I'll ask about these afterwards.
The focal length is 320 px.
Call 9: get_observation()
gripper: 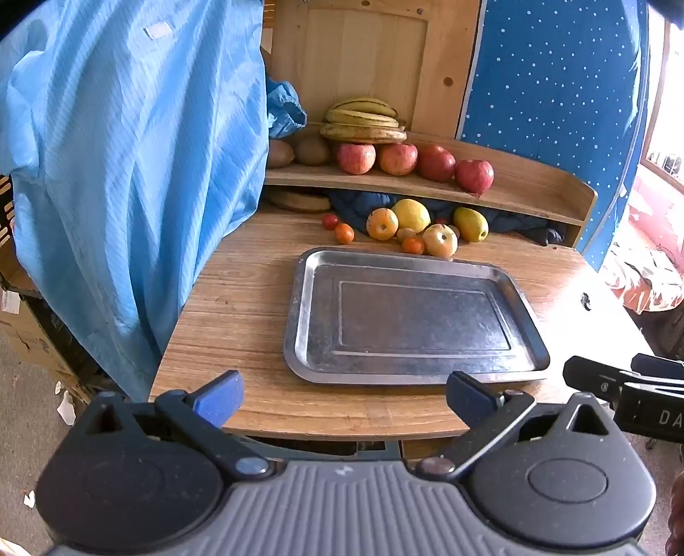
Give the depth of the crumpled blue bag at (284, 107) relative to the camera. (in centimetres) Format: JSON {"estimate_cm": 46.9}
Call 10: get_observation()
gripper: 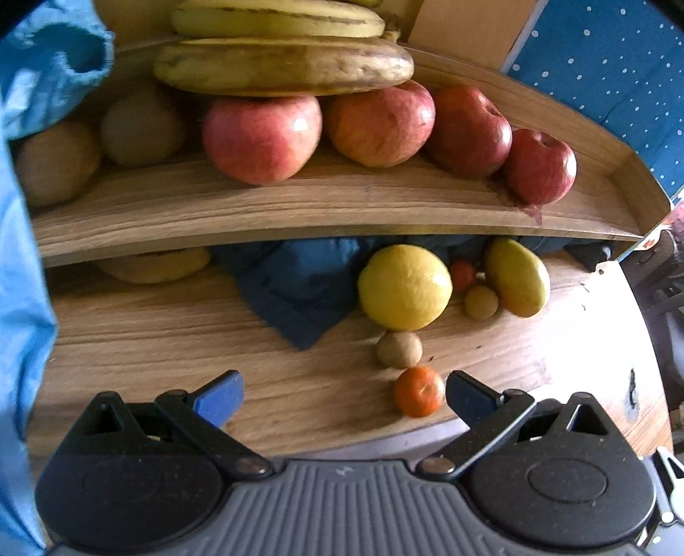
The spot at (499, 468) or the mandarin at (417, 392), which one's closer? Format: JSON {"estimate": "spot at (499, 468)"}
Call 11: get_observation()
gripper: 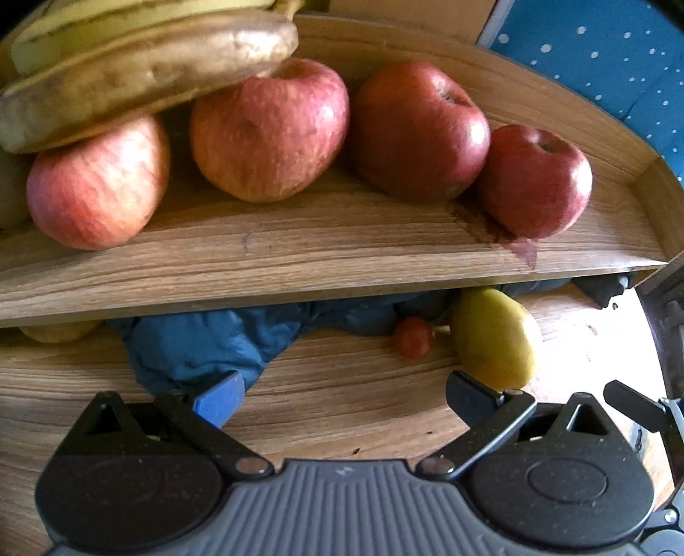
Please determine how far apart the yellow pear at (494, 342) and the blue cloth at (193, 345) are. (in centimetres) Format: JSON {"estimate_cm": 15.3}
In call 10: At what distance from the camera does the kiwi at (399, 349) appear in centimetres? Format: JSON {"estimate_cm": 19.3}
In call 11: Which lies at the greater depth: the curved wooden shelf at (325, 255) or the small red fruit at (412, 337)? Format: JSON {"estimate": "small red fruit"}
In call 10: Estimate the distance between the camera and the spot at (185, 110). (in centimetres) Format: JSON {"estimate_cm": 13.9}
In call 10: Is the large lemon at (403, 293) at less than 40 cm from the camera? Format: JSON {"estimate": true}
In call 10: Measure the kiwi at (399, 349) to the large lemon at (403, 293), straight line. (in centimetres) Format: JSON {"estimate_cm": 3.5}
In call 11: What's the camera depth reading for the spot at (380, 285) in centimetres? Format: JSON {"estimate_cm": 13.1}
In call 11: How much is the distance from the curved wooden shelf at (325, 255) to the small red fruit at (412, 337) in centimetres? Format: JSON {"estimate_cm": 7.6}
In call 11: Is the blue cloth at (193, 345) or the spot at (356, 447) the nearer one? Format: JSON {"estimate": "blue cloth at (193, 345)"}
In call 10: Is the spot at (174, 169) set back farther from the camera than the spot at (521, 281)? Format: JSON {"estimate": false}
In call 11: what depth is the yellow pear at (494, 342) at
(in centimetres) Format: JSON {"estimate_cm": 15.9}
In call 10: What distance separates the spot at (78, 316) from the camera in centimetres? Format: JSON {"estimate_cm": 16.9}
